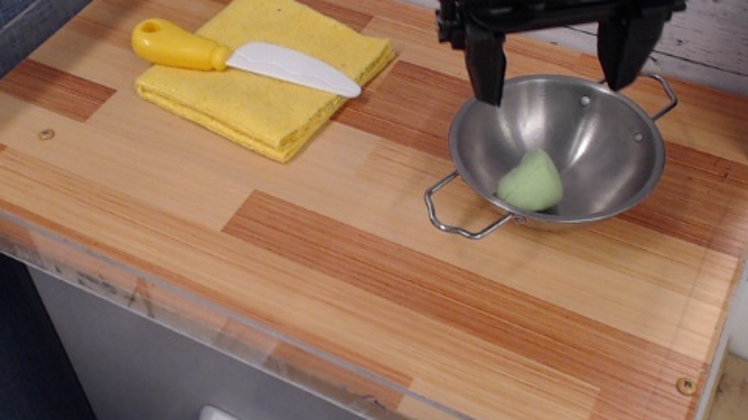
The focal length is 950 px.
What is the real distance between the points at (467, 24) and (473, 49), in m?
0.01
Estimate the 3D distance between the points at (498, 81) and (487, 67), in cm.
1.2
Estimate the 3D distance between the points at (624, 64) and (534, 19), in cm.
4.7
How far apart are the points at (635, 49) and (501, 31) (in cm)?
5.9
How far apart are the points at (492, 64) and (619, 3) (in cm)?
5.6
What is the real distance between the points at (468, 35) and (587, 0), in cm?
5.1
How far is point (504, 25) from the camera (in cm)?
37.8
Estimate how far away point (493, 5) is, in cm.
37.8
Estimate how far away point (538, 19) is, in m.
0.38
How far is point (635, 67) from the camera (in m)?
0.40
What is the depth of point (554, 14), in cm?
37.6
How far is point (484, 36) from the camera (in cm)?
36.8
